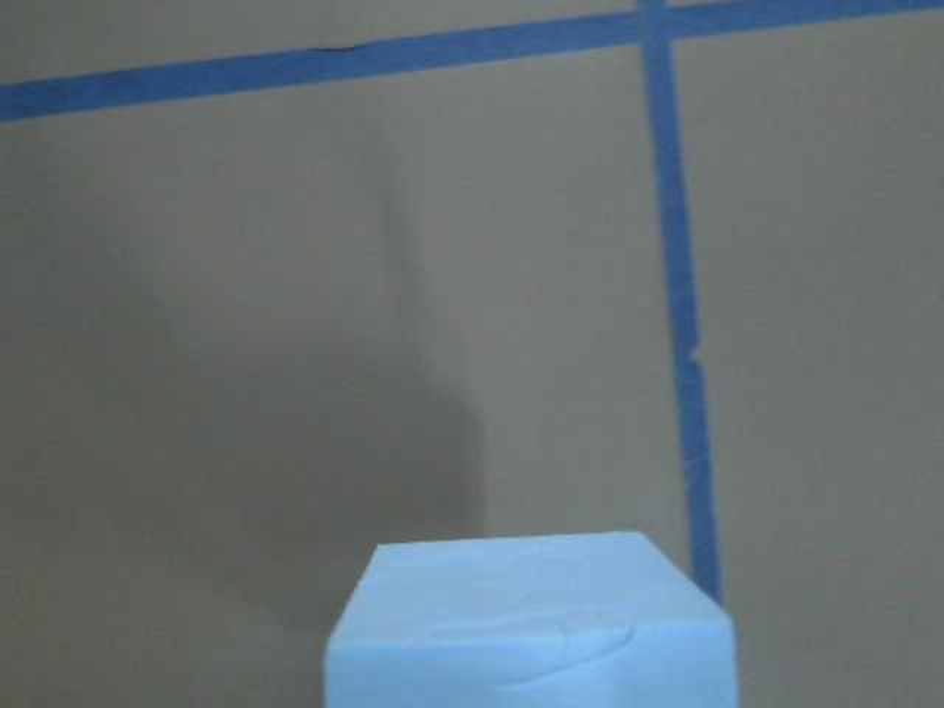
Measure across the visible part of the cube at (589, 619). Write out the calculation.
True size ≈ 6.4 cm
Endpoints: (339, 619), (730, 619)
Size in the image = 730 - 339 = 391 px
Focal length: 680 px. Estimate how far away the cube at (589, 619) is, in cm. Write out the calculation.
Distance from the camera = focal length * true size / size in the image = 680 * 6.4 / 391 = 11.1 cm
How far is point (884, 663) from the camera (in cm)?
23.9
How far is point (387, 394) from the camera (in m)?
0.211
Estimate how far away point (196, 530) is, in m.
0.207
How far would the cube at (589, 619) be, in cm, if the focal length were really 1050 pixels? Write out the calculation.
Distance from the camera = focal length * true size / size in the image = 1050 * 6.4 / 391 = 17.2 cm
